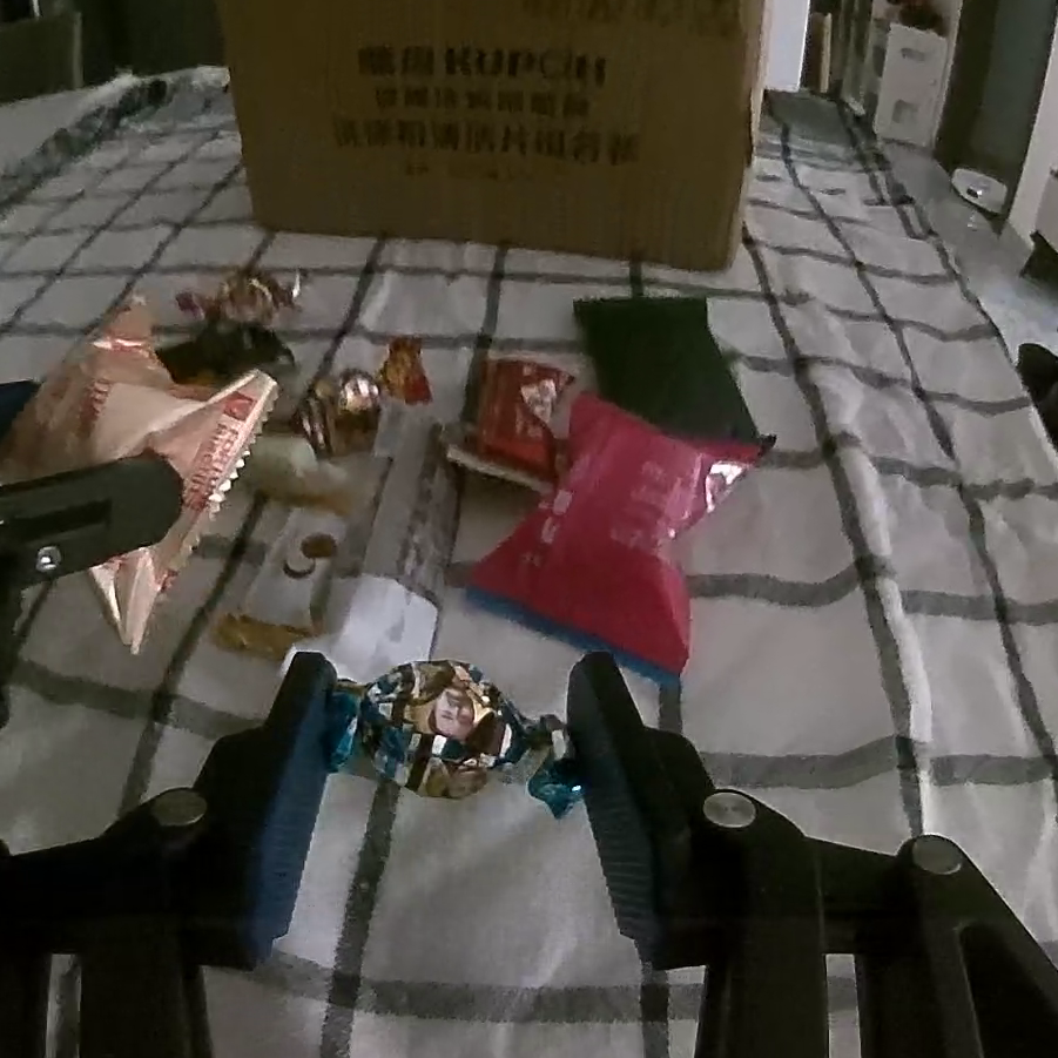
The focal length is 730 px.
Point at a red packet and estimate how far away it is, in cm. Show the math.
Location: (517, 401)
Opposite edges: (475, 409), (552, 422)
Span in the image = √((552 - 475)² + (422 - 409)²) = 78 px
Physical span ≈ 2.3 cm
Depth = focal length × physical span / span in the image = 730 × 2.3 / 78 = 21.5 cm
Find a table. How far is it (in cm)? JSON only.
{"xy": [853, 451], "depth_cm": 20.3}
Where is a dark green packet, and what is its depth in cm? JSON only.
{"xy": [660, 362], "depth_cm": 23.5}
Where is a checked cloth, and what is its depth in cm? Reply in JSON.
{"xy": [911, 514], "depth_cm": 19.1}
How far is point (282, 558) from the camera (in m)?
0.182
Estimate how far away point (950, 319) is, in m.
0.268
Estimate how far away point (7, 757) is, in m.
0.147
